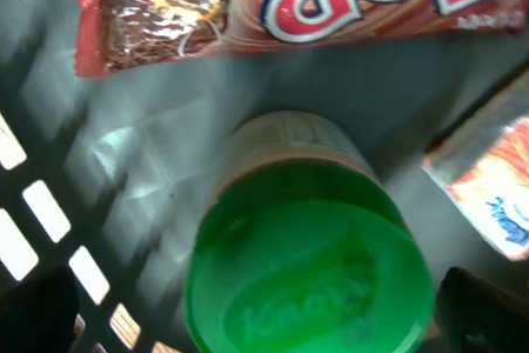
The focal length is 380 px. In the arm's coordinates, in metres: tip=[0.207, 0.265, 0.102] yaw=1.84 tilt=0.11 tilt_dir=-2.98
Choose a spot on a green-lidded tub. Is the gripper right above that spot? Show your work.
Green-lidded tub: pixel (308, 292)
Where the gripper would land: (251, 280)
Offset right in the picture ~ 0.014 m
Offset up in the picture ~ -0.004 m
Picture right, in the arm's axes = (cos(yaw), sin(yaw)) = (cos(1.84), sin(1.84)) = (-0.266, 0.964)
Picture up, in the arm's axes = (-sin(yaw), cos(yaw)) = (-0.964, -0.266)
Move = offset right * picture right + offset up * picture up = 0.014 * (-0.266, 0.964) + (-0.004) * (-0.964, -0.266) = (0.000, 0.015) m
Target = tip + move = (0.207, 0.265) + (0.000, 0.015) = (0.207, 0.280) m
Length of the move = sqrt(0.000**2 + 0.015**2) = 0.015 m
Lined up (within 0.02 m)? 0.015 < 0.02, so yes
